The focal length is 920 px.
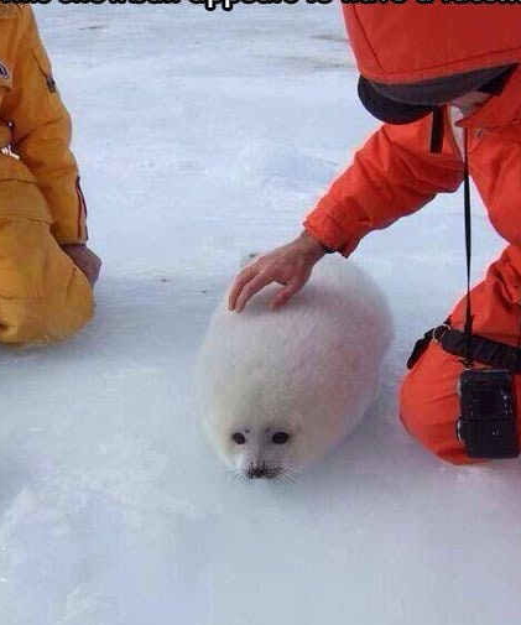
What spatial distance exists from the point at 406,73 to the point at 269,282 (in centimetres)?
53

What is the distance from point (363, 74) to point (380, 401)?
597 mm

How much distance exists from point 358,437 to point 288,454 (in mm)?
150

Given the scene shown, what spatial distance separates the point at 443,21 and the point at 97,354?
34.5 inches

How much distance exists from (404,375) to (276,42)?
3.32 metres

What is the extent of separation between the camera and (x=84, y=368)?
150 cm

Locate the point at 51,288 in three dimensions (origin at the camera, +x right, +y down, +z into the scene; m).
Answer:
(-0.36, -0.04, 1.57)

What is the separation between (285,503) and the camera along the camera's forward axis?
3.87 ft

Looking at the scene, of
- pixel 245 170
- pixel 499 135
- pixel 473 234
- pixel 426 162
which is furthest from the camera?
pixel 245 170

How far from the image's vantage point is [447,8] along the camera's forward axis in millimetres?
867

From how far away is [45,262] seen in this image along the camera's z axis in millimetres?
1593

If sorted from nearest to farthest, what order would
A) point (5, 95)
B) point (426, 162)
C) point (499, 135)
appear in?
1. point (499, 135)
2. point (426, 162)
3. point (5, 95)

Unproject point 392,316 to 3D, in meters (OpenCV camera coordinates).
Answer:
(0.23, 0.01, 1.58)

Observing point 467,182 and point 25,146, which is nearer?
point 467,182

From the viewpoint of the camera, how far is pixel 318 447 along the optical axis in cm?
125

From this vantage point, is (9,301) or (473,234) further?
(473,234)

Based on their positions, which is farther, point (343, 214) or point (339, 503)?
point (343, 214)

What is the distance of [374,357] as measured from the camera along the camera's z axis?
138 cm

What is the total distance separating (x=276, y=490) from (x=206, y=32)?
3.88 metres

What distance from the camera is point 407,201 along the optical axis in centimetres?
140

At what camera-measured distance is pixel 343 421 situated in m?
1.28

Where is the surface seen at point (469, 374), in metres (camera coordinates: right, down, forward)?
(0.27, 0.08, 1.20)

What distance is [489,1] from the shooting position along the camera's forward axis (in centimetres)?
86
